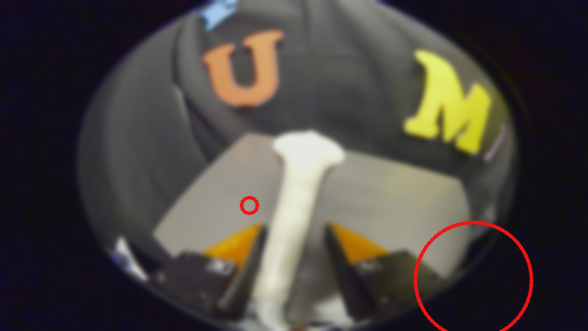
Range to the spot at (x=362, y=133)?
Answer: Roughly 39.1cm
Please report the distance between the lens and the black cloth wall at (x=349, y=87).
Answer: Roughly 30.7cm
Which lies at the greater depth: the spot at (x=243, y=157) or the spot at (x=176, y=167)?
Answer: The spot at (x=176, y=167)
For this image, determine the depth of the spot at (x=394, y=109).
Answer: Roughly 30.4cm
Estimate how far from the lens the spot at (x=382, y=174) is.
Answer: Roughly 18.8cm
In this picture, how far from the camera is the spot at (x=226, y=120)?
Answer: Roughly 45.7cm
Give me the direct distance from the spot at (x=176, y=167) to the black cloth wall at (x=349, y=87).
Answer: Roughly 68.5cm
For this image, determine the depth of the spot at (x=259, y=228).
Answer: Roughly 11.2cm
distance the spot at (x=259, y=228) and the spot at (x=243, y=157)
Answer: Roughly 13.3cm
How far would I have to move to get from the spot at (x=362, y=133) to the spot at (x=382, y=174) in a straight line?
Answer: Roughly 24.7cm
